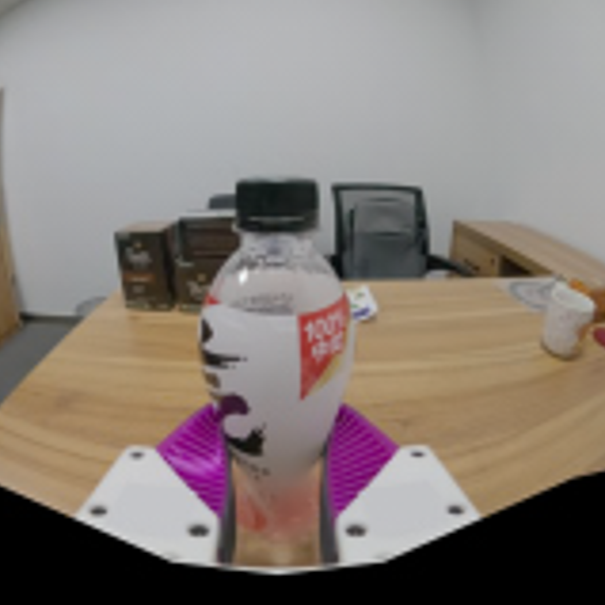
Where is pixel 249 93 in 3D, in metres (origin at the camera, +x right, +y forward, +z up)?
(-0.256, 1.427, 1.052)

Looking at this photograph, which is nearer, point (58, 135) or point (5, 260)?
point (58, 135)

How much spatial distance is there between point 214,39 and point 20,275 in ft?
6.548

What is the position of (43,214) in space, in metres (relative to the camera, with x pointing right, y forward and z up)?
(-1.615, 1.560, 0.514)

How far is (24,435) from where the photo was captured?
0.811 ft

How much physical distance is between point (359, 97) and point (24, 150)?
2.082 metres

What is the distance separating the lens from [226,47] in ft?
4.292

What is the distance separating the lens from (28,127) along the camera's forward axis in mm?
1314

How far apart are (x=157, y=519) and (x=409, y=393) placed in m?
0.354

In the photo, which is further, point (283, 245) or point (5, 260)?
point (5, 260)

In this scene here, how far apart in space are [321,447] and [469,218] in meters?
1.985

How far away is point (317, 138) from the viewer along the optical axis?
1.549 meters

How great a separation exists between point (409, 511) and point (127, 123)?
1941 millimetres

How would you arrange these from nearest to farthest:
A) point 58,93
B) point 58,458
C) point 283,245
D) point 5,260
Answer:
point 283,245 → point 58,458 → point 58,93 → point 5,260

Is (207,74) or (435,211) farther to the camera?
(435,211)

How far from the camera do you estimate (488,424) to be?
30.9 cm

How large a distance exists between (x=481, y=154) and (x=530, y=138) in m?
0.406

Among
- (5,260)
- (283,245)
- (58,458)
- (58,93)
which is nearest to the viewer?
(283,245)

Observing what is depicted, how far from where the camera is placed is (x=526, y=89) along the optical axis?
3.632 feet

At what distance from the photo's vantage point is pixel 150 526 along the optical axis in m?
0.059

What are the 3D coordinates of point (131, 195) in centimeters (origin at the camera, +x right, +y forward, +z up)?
(-93.5, 158.5, 57.2)

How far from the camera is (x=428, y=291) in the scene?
66.1 centimetres

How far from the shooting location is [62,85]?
49.26 inches
